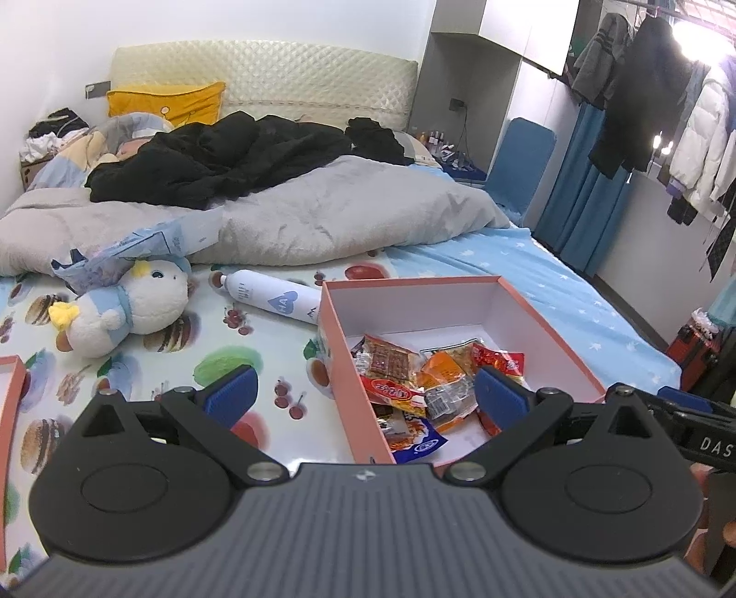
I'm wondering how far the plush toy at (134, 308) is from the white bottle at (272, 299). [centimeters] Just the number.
23.3
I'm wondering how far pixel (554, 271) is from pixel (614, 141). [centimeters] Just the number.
82.1
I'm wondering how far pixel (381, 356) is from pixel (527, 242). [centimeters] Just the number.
82.4
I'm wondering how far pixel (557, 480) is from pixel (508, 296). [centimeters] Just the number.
57.6
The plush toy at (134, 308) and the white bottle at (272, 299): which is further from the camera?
white bottle
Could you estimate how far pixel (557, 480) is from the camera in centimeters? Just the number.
5.1
